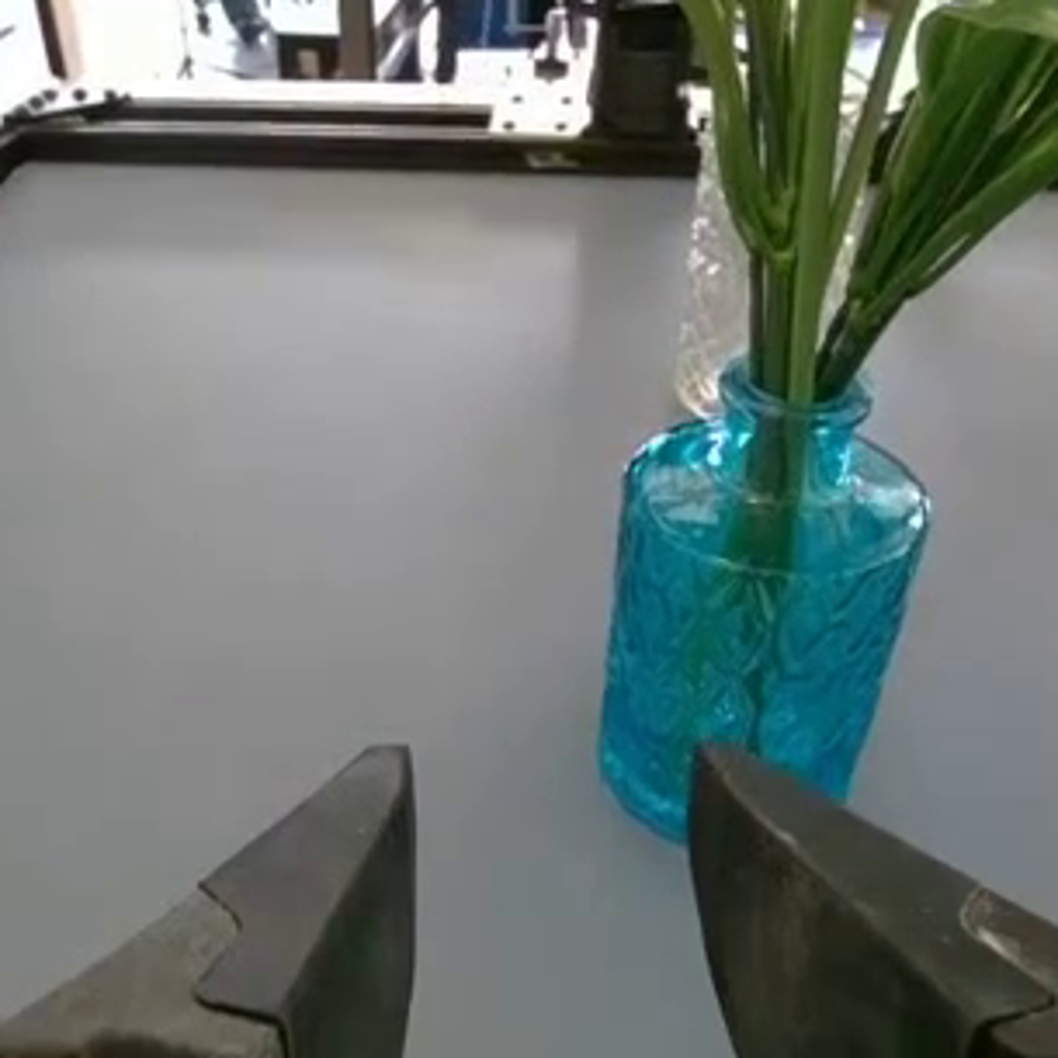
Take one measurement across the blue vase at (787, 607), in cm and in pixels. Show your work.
True size ≈ 6.1 cm
Edges: (614, 591), (900, 618)
Size in the image = √((900 − 614)² + (618 − 591)²) = 287 px
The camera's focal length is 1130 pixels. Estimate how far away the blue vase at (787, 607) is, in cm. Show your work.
Distance = focal length × true size ÷ size in the image = 1130 × 6.1 ÷ 287 = 24.0 cm
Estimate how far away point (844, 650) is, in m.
0.238
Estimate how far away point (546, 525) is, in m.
0.376
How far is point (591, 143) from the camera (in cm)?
62.4
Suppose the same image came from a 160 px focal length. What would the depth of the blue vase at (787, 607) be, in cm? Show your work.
Distance = focal length × true size ÷ size in the image = 160 × 6.1 ÷ 287 = 3.4 cm
